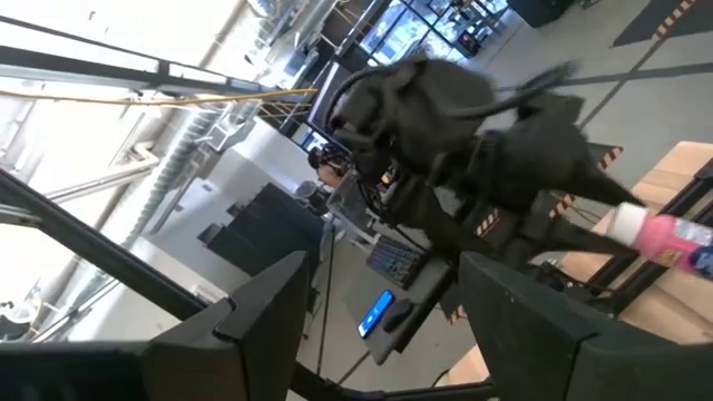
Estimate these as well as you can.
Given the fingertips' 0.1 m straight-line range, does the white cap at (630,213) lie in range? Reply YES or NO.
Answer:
NO.
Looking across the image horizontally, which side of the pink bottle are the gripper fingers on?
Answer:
Left.
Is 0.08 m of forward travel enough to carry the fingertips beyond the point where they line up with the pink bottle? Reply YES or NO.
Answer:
NO.
